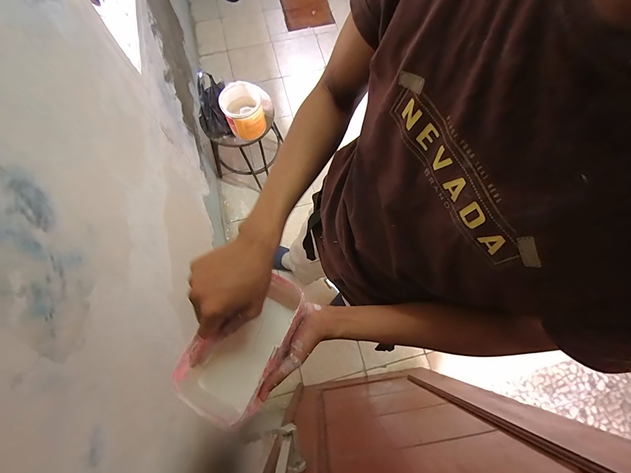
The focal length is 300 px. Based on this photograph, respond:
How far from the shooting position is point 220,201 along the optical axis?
1707 millimetres

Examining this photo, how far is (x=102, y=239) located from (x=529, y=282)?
684 mm

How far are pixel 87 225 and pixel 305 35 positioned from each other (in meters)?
1.919

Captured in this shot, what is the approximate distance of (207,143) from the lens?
1.584 m

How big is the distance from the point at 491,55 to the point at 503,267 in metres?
0.155

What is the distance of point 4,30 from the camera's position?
47.3 centimetres

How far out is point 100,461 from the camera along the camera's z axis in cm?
47.0

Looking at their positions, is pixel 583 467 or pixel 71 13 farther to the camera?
pixel 71 13

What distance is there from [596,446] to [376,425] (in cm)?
40.2

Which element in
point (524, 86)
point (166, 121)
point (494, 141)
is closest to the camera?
point (524, 86)

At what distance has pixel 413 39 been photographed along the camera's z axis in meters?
0.229

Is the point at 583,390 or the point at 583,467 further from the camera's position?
the point at 583,390

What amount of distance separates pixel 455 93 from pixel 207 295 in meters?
0.291

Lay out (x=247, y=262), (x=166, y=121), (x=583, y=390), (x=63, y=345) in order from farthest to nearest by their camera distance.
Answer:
(x=583, y=390) → (x=166, y=121) → (x=63, y=345) → (x=247, y=262)

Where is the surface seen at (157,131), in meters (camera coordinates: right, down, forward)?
(-0.513, -0.342, 0.967)

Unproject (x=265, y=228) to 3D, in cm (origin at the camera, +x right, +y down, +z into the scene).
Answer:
(-6.1, -1.0, 36.0)

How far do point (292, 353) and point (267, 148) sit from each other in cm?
151.2

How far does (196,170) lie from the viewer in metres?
1.283

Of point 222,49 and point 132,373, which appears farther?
point 222,49

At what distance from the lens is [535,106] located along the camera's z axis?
169 millimetres

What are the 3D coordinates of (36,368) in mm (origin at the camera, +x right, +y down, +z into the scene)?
(-370, 175, 395)

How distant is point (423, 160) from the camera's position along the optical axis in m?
0.263

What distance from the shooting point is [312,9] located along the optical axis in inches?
81.35
